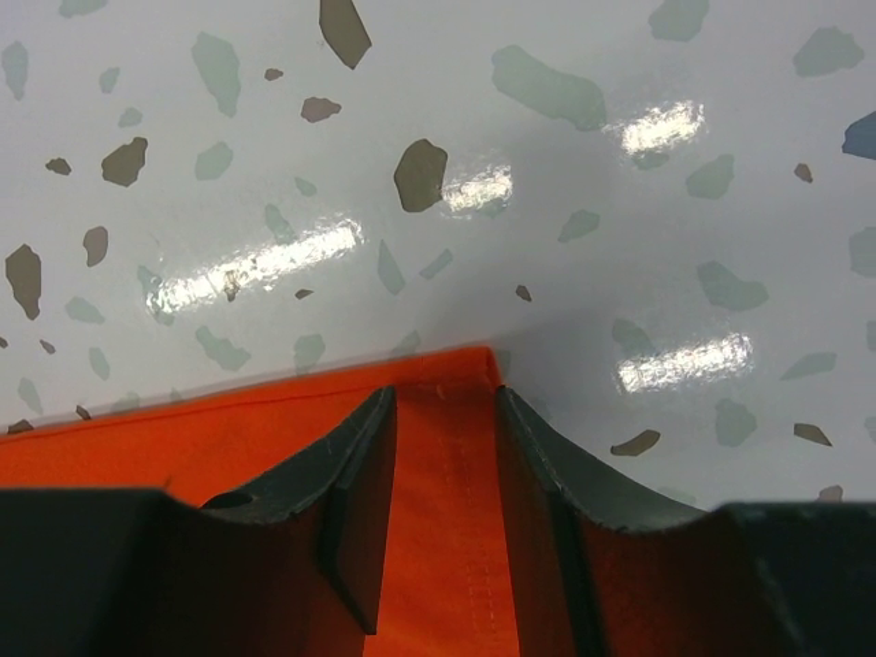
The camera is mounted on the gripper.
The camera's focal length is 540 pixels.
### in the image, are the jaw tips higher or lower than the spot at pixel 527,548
Higher.

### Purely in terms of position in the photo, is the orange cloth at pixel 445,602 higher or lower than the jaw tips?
Lower.

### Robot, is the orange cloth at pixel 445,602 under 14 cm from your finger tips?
Yes.

